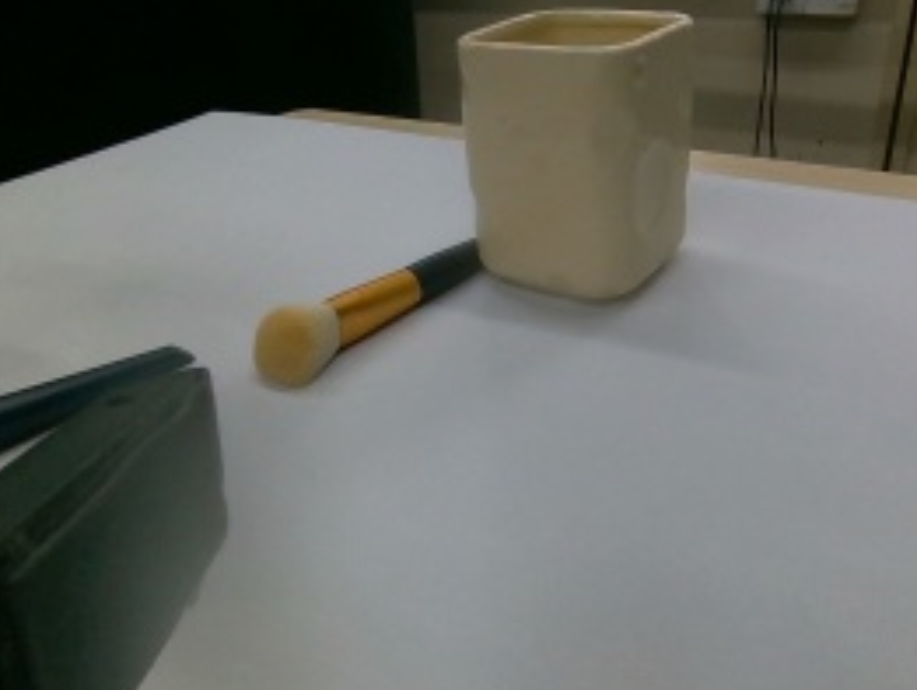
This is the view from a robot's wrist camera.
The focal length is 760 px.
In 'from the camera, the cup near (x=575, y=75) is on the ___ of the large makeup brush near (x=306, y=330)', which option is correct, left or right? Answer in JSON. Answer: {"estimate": "right"}
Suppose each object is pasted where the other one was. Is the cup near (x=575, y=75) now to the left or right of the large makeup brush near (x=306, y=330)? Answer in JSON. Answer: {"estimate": "left"}
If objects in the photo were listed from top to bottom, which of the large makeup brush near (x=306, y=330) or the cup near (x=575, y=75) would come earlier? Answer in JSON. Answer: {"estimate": "the cup"}
